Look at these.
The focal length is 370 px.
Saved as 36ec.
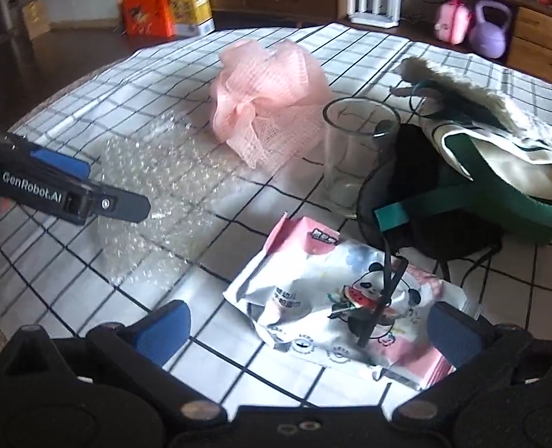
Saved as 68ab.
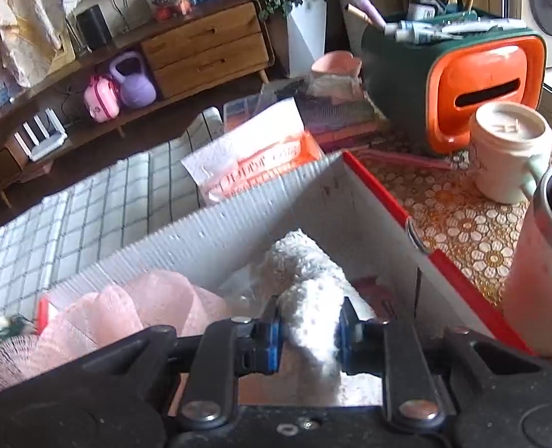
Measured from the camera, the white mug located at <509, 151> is 258 mm away.
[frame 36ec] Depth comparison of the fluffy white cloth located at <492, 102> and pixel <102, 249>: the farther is pixel <102, 249>.
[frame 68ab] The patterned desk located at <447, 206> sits 331 mm from the camera.
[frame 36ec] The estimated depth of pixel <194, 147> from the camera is 346 mm.
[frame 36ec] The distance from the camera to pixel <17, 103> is 1777 mm.
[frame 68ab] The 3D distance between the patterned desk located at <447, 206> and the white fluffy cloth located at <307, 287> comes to 250 mm.
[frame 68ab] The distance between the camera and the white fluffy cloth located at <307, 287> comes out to 139 mm.
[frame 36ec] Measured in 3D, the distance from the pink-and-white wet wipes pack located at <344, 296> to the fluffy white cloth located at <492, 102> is 149 mm.
